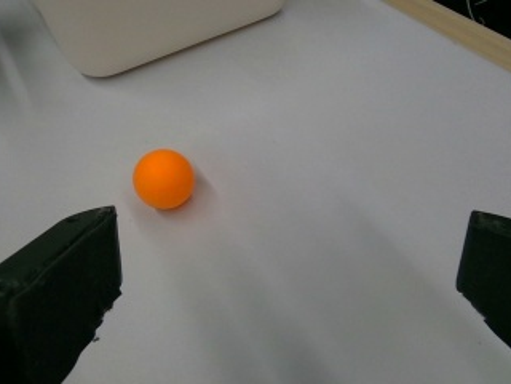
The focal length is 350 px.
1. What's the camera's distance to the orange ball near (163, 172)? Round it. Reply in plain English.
Seen from the camera, the orange ball near (163, 172) lies at a depth of 22 centimetres.
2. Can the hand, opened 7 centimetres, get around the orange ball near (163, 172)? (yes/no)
Yes.
